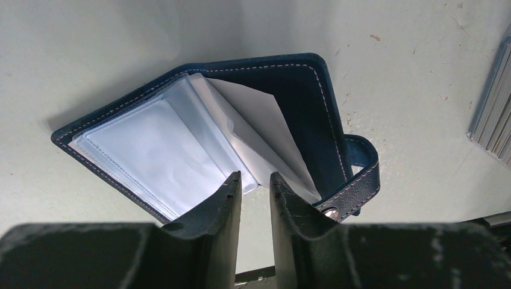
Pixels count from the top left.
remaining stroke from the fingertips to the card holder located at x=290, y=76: 1.0 centimeters.
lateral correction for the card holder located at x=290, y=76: Right.
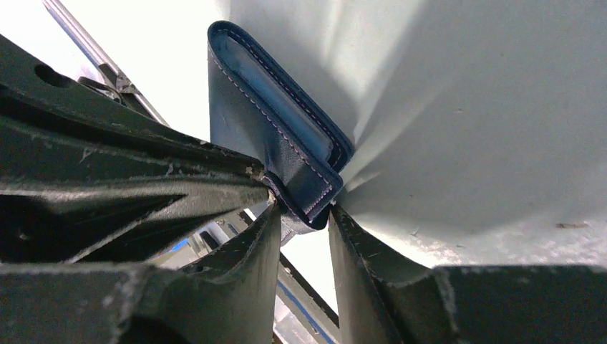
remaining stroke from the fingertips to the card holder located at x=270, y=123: 0.8 centimeters.
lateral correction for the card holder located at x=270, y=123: Left.
